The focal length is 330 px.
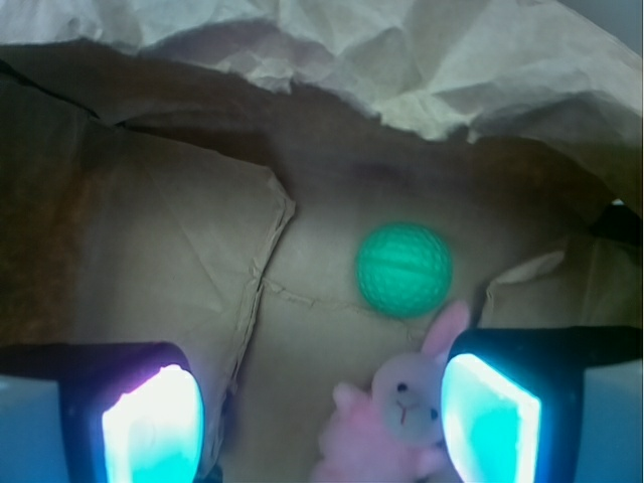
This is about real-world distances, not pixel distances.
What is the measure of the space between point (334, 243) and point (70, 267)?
0.13 metres

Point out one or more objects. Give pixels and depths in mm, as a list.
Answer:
- cardboard box (151, 253): 158 mm
- green ball (403, 269): 117 mm
- pink plush bunny (396, 413): 123 mm

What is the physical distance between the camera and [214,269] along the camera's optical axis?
0.509ft

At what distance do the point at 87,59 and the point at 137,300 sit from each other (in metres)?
0.10

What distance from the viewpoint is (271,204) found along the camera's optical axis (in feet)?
0.49

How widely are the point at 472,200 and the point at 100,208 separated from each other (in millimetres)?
176

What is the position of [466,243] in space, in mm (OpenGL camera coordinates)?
(71, 1, -146)

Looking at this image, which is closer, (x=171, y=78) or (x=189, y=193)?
(x=171, y=78)

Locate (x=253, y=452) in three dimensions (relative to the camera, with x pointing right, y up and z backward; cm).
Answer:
(-2.5, -9.5, -14.9)

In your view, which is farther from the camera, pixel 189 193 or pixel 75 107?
pixel 189 193

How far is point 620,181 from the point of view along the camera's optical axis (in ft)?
0.27

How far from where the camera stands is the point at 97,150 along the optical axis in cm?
15.1

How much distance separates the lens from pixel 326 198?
0.15m

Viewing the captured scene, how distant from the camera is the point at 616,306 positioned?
0.414 ft

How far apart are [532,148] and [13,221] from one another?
205 millimetres

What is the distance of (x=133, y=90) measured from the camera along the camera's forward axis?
0.396ft

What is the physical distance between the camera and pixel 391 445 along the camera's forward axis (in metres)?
0.12

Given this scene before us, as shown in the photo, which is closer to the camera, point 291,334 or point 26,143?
point 26,143
